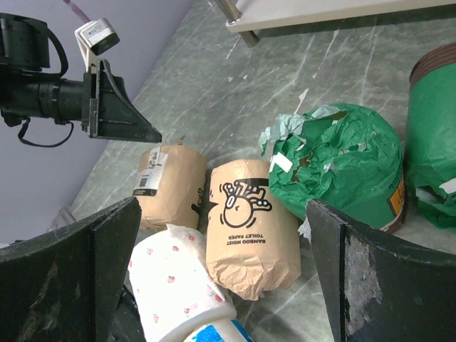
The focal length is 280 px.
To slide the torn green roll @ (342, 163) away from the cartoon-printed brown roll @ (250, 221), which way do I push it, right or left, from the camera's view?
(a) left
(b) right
(b) right

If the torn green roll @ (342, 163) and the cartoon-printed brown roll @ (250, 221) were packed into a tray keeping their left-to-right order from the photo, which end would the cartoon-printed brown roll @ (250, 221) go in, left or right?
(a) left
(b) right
(a) left

